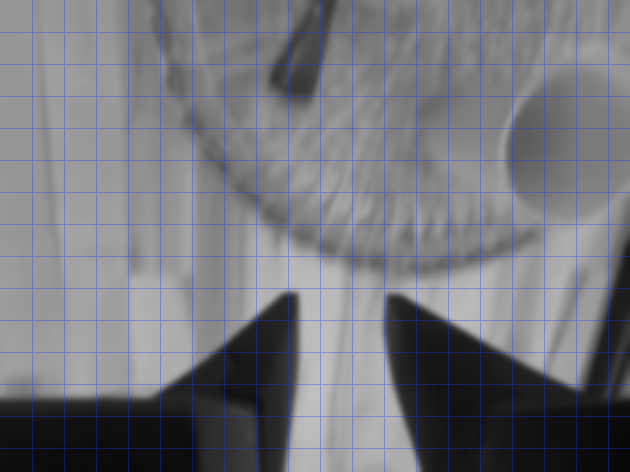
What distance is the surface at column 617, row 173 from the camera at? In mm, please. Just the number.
221

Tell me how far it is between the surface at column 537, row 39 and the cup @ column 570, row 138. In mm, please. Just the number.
102

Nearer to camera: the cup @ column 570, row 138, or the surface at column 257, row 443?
surface at column 257, row 443

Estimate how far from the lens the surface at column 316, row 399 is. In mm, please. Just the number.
352

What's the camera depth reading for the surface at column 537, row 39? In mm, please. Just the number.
301

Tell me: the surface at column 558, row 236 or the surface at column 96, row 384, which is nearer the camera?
surface at column 96, row 384

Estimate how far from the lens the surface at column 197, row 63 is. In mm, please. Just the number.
261

